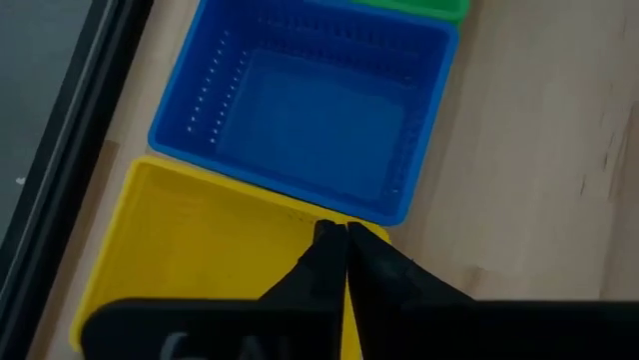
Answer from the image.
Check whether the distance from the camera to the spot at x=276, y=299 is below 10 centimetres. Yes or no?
yes
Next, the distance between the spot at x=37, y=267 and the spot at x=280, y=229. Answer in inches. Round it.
8 inches
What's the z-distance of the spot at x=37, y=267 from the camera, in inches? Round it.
10 inches
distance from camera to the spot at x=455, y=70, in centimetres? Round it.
24 centimetres
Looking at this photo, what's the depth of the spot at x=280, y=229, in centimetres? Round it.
23 centimetres
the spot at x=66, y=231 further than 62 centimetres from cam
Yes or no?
no
